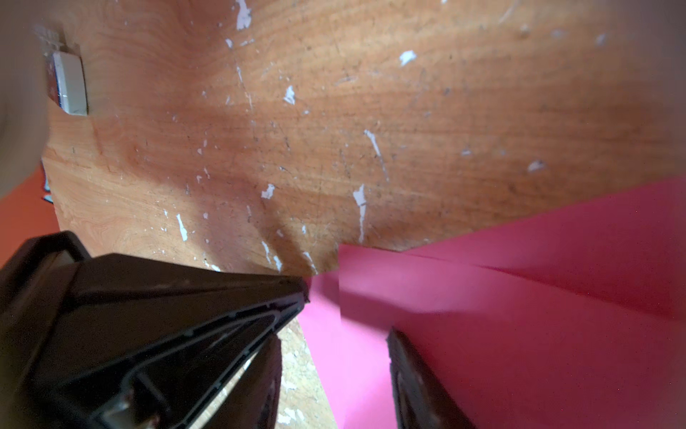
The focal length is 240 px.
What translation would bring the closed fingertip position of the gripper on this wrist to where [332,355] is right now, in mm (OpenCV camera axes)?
(-2, 16, 23)

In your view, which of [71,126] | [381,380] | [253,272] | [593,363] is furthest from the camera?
[71,126]

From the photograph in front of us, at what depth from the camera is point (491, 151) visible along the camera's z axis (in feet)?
0.225

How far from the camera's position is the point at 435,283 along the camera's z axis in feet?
0.274

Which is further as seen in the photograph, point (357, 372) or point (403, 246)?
point (357, 372)

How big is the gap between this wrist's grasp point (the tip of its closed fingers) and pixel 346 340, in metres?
0.017

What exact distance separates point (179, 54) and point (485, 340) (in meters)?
0.200

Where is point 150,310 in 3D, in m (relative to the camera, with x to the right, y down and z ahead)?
(-0.061, 0.031, 0.079)

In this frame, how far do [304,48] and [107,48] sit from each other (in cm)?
21.3

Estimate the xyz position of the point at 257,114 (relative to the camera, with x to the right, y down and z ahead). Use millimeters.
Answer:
(-38, -43, 117)

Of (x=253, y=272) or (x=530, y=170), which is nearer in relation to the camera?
(x=530, y=170)

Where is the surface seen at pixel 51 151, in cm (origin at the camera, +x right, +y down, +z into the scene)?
(-44.1, -8.5, 37.1)

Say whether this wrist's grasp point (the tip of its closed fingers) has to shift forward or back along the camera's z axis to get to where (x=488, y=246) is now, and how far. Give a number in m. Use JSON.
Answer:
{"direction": "back", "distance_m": 0.022}

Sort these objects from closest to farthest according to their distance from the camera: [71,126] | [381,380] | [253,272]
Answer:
[381,380] → [253,272] → [71,126]

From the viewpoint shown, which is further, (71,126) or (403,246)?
(71,126)

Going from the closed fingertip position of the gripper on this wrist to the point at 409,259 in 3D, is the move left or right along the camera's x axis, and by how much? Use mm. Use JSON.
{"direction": "right", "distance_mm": 26}

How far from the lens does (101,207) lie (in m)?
0.289

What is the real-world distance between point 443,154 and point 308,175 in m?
0.056

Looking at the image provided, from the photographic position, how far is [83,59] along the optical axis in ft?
0.765

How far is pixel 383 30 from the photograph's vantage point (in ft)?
0.258

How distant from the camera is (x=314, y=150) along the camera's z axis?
10.2 centimetres

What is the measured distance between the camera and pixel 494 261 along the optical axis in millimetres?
73

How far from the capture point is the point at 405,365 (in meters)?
0.076

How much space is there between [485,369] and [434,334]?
1.7 centimetres

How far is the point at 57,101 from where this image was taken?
0.243 m

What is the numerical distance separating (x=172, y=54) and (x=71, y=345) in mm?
150
